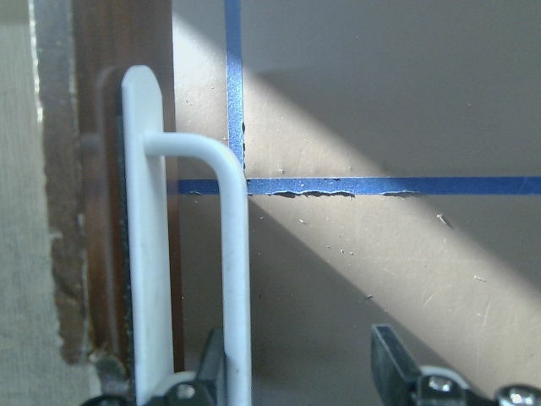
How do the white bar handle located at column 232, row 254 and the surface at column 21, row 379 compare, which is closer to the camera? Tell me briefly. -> Pretty sure it's the white bar handle located at column 232, row 254.
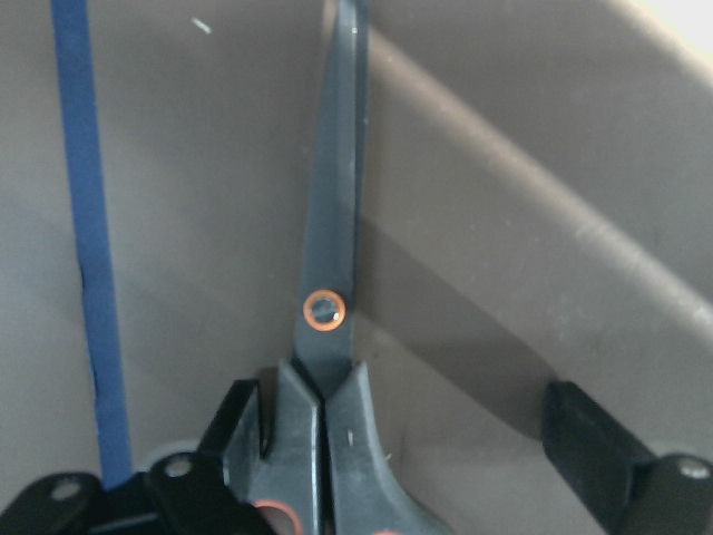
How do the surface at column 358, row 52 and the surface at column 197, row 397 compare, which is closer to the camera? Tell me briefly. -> Pretty sure it's the surface at column 358, row 52.
